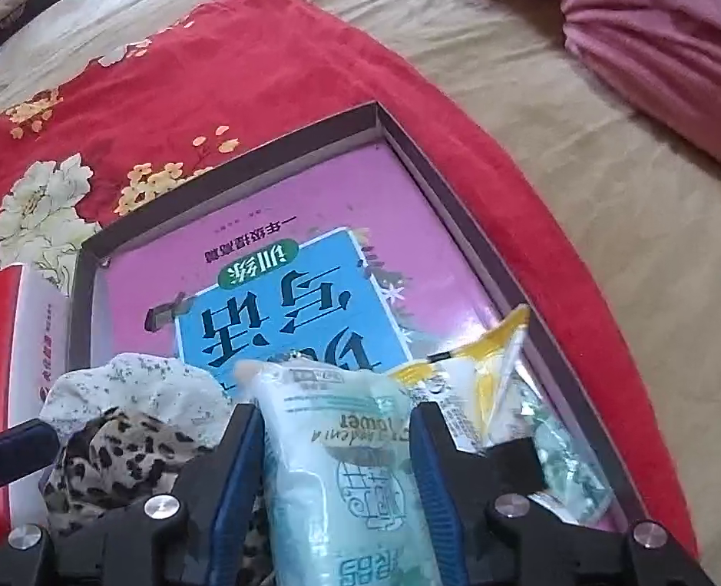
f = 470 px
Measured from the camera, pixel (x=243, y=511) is 0.09 meters away.
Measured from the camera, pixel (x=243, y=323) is 0.25 meters away.
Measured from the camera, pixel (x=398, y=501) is 0.11 meters away.
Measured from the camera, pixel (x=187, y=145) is 0.37 meters away.
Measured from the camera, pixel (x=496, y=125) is 0.30 meters away.
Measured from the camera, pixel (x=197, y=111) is 0.40 meters away.
